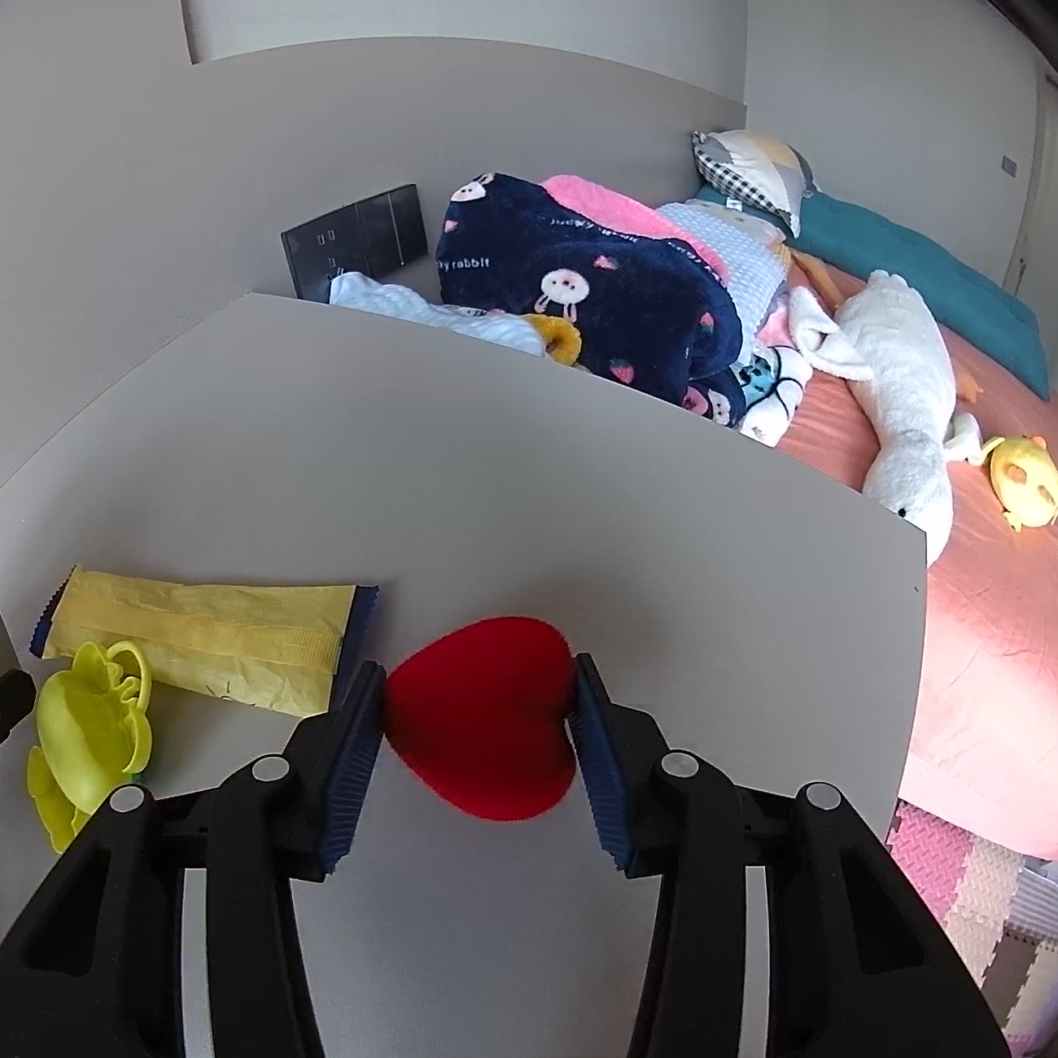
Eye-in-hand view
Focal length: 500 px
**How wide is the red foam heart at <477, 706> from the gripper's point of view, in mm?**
My estimate is 40 millimeters.

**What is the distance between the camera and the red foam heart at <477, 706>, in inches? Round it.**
Approximately 4 inches.

